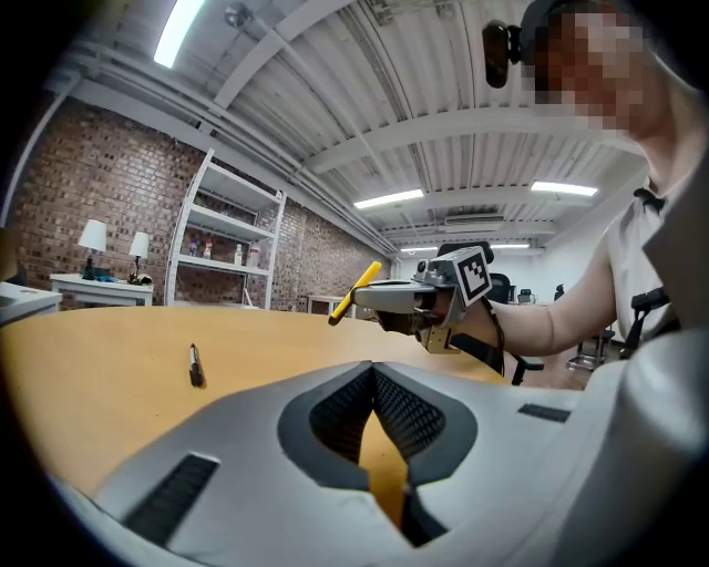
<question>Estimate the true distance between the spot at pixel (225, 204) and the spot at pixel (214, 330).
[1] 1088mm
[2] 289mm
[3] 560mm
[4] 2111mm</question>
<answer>4</answer>
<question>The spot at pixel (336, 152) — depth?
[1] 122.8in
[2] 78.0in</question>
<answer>2</answer>
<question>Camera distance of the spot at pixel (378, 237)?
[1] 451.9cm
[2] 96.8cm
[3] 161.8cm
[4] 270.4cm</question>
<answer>1</answer>
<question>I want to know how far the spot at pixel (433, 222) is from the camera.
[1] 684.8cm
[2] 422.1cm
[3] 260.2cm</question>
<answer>2</answer>
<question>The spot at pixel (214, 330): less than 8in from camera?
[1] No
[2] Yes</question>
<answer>1</answer>
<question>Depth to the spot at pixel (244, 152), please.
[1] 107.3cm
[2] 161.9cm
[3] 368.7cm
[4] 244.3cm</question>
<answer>2</answer>
